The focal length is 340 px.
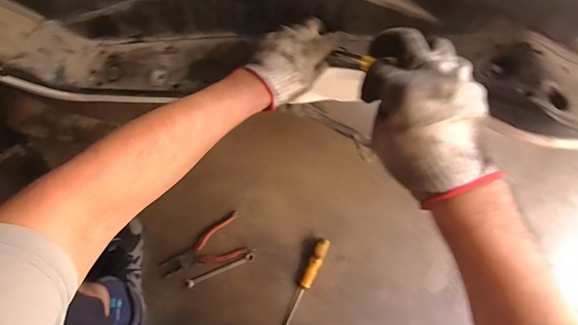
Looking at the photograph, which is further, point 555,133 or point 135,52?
point 135,52

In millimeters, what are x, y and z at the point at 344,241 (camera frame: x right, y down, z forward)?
(128, 181, 793)

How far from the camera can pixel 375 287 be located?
2.499 feet

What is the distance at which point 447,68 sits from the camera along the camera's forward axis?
26.5 cm

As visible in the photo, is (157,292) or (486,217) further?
(157,292)

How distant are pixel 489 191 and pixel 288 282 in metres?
0.584

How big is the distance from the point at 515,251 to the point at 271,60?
32.7 cm

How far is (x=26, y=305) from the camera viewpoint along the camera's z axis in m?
0.219

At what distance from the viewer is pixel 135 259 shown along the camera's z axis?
0.694m

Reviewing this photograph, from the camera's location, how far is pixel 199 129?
350 millimetres

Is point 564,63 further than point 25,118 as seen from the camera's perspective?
No

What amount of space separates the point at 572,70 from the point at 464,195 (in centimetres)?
29.7

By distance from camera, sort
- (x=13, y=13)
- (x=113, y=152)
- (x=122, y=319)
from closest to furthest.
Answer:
1. (x=113, y=152)
2. (x=13, y=13)
3. (x=122, y=319)

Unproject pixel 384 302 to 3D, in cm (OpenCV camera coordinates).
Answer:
(21.0, 30.6, 75.3)

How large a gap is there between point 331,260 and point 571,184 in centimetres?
66.6

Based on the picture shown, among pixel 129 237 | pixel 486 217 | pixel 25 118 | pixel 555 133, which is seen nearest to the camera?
pixel 486 217

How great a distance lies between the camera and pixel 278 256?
77.9 centimetres

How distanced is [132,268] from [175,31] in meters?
0.448

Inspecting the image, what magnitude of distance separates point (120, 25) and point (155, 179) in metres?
0.366

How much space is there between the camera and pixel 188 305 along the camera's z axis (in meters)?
0.732

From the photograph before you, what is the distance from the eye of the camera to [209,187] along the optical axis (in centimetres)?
81.1

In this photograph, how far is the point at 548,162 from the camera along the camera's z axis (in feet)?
2.951

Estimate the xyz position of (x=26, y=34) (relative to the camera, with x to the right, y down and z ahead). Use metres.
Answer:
(-0.392, -0.190, 0.512)
